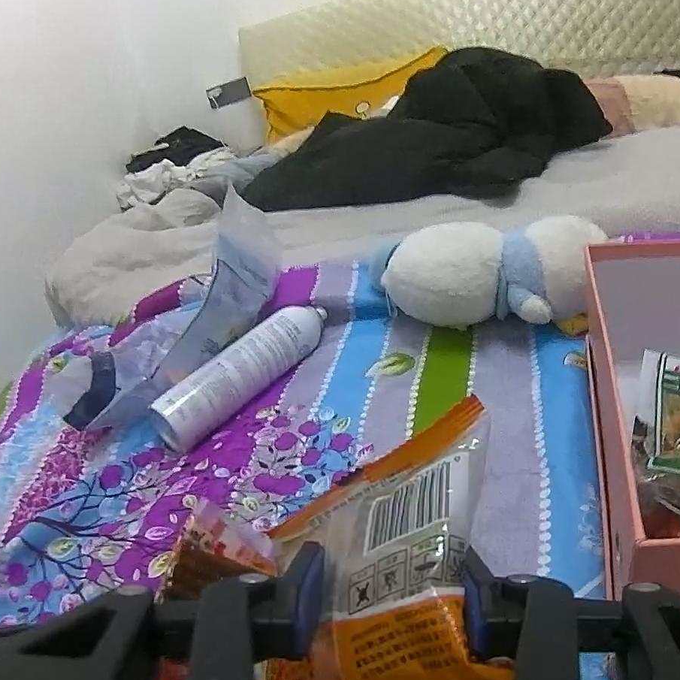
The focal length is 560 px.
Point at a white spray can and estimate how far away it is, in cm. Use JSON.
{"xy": [200, 402], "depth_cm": 51.0}
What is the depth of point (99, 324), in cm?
79.9
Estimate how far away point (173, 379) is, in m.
0.531
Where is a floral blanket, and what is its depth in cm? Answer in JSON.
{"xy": [50, 514], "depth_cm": 41.9}
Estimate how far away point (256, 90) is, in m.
1.643
